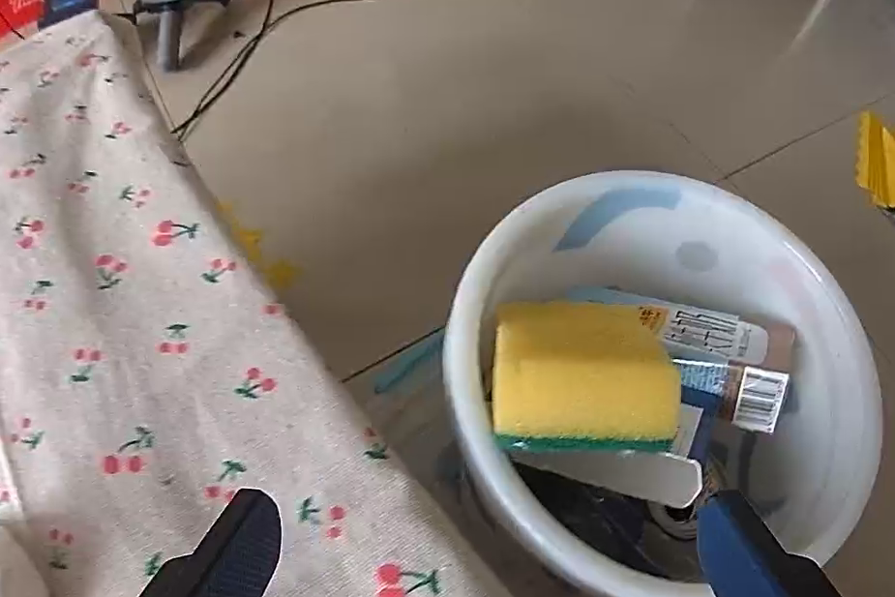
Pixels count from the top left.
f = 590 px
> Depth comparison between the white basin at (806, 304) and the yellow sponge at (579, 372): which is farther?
the white basin
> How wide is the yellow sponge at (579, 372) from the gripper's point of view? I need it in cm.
approx. 6.8 centimeters
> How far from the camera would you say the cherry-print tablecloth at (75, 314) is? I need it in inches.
approx. 7.4 inches
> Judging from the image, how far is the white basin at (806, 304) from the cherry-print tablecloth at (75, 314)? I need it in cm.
approx. 32.0 centimeters
